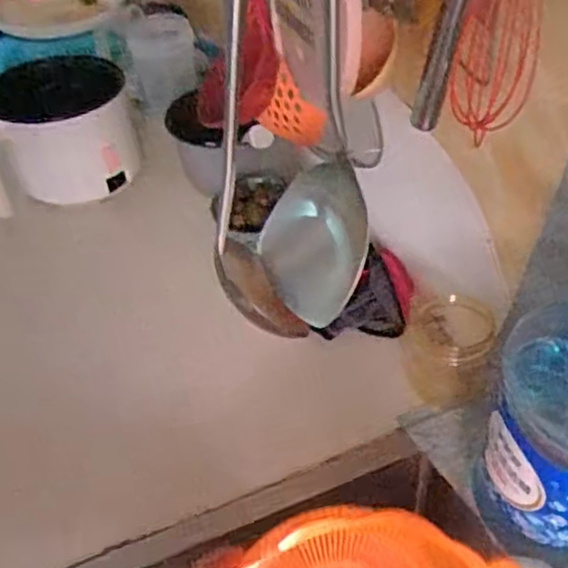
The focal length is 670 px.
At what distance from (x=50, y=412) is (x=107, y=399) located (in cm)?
12.5

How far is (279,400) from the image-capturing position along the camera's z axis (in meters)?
1.221

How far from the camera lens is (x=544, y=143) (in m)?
0.455

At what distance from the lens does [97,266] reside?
1105mm

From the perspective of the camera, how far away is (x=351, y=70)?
0.386 meters

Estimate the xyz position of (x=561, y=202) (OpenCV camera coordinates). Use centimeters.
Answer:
(19.3, -5.6, 46.6)

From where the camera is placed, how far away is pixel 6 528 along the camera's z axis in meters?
1.332

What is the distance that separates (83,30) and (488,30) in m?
0.679

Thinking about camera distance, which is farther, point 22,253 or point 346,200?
point 22,253

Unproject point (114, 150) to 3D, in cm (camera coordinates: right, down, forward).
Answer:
(-20.0, -15.5, 83.7)

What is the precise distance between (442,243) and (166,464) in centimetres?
82.5

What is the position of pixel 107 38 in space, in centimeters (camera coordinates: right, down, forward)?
(-22.5, -31.2, 91.9)

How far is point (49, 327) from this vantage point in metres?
1.201

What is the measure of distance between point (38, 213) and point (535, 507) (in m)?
0.865

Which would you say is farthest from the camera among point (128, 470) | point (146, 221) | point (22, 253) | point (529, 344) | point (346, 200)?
point (128, 470)

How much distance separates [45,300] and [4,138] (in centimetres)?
39.5

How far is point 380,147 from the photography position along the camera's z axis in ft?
2.269

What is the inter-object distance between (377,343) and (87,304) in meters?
0.499

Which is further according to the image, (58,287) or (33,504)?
(33,504)

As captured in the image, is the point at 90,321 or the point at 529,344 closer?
the point at 529,344

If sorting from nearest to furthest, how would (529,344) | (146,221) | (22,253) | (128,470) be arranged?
(529,344) → (146,221) → (22,253) → (128,470)

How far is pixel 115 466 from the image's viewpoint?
128.7 centimetres

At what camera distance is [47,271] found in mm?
1133
